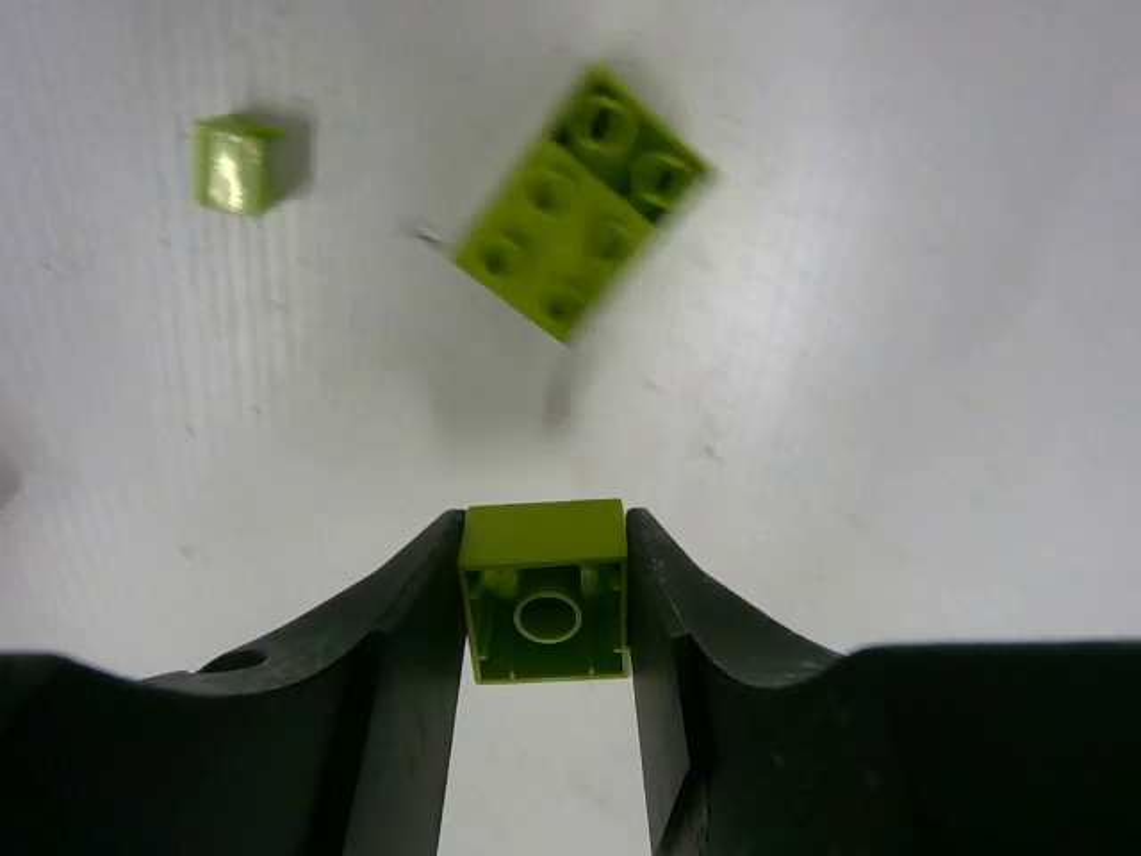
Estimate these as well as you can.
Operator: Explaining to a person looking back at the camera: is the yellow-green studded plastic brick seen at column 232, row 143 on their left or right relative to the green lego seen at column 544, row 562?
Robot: Right
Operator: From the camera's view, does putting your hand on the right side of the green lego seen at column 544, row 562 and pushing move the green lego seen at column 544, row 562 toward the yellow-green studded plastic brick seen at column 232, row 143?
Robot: Yes
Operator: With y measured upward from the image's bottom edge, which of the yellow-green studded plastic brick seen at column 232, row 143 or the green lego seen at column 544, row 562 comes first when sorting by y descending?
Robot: The yellow-green studded plastic brick
